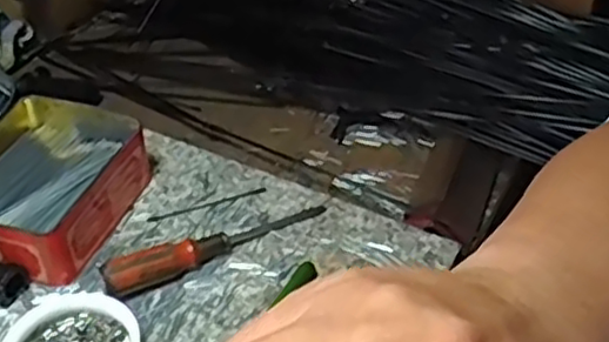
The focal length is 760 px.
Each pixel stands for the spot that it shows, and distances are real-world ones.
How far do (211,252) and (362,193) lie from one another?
0.454 feet

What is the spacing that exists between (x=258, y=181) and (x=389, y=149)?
0.130m

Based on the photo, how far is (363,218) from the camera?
0.526m

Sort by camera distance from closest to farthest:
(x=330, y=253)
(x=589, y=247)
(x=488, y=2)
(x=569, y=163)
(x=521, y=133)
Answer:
1. (x=589, y=247)
2. (x=569, y=163)
3. (x=330, y=253)
4. (x=521, y=133)
5. (x=488, y=2)

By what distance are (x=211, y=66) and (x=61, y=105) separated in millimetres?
181

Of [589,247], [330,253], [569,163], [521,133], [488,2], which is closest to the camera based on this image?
[589,247]

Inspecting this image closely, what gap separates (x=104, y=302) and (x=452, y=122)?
305mm

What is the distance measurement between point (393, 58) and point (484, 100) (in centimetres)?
9.0

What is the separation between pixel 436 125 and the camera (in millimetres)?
620

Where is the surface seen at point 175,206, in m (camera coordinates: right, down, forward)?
(-0.090, 0.025, 0.538)

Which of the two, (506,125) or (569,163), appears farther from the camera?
(506,125)

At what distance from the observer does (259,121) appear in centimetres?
65.7

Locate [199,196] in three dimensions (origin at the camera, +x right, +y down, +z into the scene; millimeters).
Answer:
(-75, 18, 544)

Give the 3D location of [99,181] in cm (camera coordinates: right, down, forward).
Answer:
(-13.6, 0.7, 50.9)

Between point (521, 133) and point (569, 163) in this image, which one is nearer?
point (569, 163)

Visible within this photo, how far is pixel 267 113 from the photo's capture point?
66.4 centimetres

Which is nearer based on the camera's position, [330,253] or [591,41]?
[330,253]

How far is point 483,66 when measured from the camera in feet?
2.043

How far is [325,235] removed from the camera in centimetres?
51.5

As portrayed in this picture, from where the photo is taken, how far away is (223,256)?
1.625ft

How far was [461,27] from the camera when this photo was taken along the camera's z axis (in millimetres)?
645

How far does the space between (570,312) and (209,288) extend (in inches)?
12.14

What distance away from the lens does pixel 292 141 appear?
2.081ft
